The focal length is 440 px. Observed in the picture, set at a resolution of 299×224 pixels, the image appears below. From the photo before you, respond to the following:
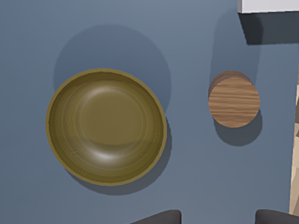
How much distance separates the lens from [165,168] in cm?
43.3

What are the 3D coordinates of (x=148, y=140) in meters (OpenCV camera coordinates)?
(-0.001, 0.027, 0.418)

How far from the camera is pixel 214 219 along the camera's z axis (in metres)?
0.44

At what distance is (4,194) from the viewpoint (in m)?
0.46

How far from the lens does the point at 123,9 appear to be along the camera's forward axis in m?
0.40

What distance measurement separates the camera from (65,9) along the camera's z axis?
409 mm

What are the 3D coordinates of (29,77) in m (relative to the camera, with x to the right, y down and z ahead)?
(-0.111, -0.032, 0.428)

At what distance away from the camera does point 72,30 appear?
41.3 cm

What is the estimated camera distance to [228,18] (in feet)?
1.29

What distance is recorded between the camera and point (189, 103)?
0.41 metres

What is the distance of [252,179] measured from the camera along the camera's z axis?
0.42 m

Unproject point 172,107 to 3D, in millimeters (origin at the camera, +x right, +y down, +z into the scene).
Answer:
(22, -4, 418)
